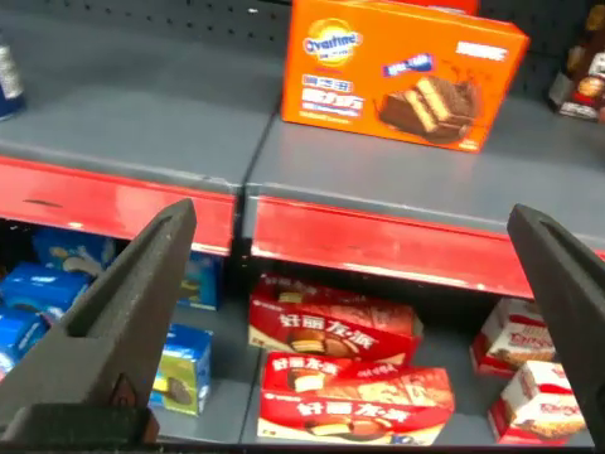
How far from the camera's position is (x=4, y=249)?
0.65 metres

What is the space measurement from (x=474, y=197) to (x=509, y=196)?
0.109 feet

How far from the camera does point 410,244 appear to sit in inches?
11.23

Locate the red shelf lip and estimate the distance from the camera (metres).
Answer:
(430,246), 0.286 metres

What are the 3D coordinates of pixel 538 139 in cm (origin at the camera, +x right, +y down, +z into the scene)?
(24.4, -9.1, 41.5)

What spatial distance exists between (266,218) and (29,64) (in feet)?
0.95

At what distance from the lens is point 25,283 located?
553mm

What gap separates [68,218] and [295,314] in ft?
1.21

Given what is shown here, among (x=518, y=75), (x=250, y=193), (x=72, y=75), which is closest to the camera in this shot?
(x=250, y=193)

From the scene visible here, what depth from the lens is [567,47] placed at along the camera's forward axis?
0.48 m

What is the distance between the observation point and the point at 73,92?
1.191ft

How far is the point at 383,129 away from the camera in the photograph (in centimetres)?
36.1

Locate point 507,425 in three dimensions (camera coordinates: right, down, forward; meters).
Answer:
(0.287, 0.277, 0.567)

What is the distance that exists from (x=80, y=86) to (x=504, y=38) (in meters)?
0.35

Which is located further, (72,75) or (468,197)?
(72,75)

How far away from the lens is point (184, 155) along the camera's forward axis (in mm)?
305

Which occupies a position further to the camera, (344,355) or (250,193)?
(344,355)

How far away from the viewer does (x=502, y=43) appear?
30.9cm
